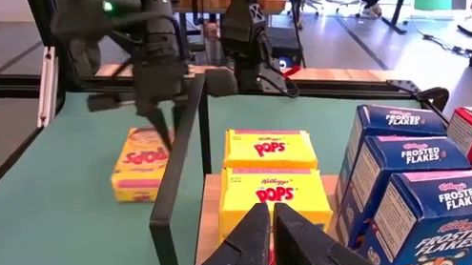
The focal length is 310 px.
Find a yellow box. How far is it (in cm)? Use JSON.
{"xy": [260, 149], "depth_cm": 23.3}
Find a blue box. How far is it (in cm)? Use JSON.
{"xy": [392, 153], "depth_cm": 23.6}
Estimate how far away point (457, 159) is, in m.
0.230
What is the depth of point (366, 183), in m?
0.253
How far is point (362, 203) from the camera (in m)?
0.261
